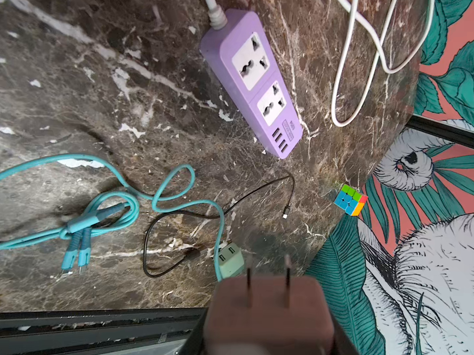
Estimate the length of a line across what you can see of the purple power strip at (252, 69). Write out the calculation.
Real span ≈ 15.7 cm
Opposite edges: (224, 26), (299, 140)
Span in pixels = √((299 - 224)² + (140 - 26)²) = 136 px
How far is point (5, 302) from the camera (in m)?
0.184
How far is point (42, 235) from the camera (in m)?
0.169
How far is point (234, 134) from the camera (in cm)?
26.7
